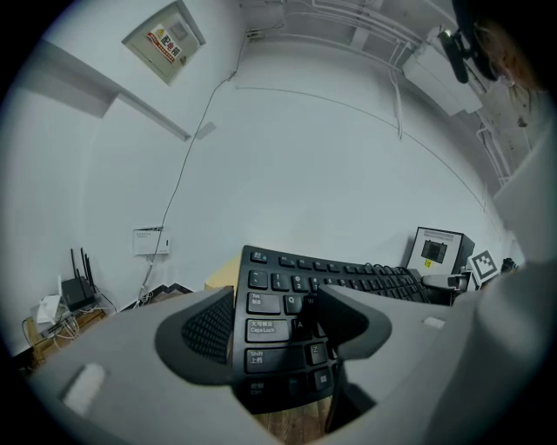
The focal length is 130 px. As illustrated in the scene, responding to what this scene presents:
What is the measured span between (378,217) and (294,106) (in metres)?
0.574

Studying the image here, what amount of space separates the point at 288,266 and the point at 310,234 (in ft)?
1.165

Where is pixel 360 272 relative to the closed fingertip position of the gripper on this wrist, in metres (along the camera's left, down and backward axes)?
(-0.080, 0.001, -0.012)

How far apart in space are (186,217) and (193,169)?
19.9 cm

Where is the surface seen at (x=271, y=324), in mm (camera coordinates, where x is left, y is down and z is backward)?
(5, 70, -75)

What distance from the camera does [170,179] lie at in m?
0.435

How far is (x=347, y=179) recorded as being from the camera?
45.0cm

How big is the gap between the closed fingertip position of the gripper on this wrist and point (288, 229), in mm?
348

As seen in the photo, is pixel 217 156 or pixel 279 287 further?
pixel 217 156

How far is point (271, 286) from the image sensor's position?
9.8 centimetres

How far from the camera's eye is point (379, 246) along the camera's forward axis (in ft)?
1.436

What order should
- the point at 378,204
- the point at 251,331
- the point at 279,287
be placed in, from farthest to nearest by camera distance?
1. the point at 378,204
2. the point at 279,287
3. the point at 251,331

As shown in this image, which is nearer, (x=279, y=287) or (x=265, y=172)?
(x=279, y=287)

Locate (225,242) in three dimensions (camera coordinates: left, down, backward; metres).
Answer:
(0.196, 0.074, -0.462)

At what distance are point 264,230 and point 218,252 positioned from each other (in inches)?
7.71

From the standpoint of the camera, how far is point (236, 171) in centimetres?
46.5

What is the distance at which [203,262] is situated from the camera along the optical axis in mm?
459

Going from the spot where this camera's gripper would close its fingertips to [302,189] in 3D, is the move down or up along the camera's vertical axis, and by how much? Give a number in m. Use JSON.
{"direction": "up", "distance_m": 0.172}

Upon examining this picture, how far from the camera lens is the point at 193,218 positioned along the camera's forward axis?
463 millimetres

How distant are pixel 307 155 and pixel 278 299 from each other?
496mm

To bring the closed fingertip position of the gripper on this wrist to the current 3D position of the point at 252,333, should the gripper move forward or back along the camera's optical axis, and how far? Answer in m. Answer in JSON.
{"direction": "back", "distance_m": 0.042}

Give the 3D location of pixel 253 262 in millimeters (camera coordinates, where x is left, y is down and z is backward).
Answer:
(21, 34, -107)

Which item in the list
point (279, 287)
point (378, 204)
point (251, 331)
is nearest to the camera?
point (251, 331)

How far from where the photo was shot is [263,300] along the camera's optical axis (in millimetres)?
87

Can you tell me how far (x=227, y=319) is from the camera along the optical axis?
7.2 centimetres

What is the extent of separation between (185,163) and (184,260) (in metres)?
0.396
